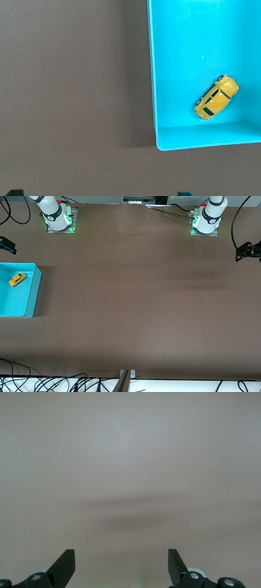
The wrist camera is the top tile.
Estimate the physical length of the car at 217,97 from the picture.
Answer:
It's about 0.11 m long.
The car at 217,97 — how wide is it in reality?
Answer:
Maybe 0.05 m.
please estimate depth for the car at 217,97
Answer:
0.54 m, roughly.
